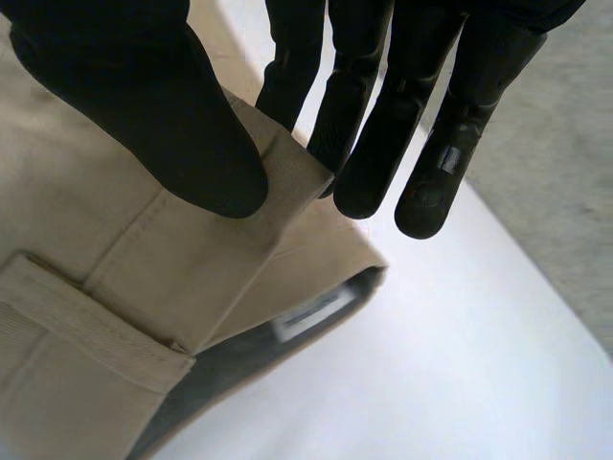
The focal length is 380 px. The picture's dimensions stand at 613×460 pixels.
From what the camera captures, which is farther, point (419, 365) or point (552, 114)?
point (552, 114)

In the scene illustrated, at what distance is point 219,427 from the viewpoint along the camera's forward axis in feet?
0.851

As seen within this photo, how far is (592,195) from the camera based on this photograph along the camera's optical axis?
545 millimetres

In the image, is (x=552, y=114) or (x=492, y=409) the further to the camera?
(x=552, y=114)

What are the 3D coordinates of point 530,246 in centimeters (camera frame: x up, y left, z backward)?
(-3.3, -37.2, -61.4)

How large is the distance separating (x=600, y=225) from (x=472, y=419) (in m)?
0.367

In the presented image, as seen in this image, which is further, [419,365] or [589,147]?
[589,147]

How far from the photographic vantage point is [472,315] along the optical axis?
0.464 meters

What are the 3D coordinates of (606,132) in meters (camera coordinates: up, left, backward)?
(0.130, -0.419, -0.516)

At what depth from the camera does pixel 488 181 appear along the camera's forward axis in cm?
62.4

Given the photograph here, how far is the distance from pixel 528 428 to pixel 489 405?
6.5cm

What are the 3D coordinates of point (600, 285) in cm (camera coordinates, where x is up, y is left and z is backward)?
(-8.9, -45.4, -57.2)

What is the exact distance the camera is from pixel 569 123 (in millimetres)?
537

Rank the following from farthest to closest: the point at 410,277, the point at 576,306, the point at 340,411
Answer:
the point at 576,306 > the point at 410,277 > the point at 340,411

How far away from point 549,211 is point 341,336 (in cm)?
43.9

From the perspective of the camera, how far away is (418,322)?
16.09 inches

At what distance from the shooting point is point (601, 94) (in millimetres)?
507

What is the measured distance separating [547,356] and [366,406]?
33.2 centimetres

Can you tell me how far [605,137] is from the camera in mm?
518

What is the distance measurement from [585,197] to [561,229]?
58mm

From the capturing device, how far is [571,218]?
569 mm

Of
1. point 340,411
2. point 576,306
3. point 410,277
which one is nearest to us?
point 340,411

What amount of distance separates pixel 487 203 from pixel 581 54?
0.243 m
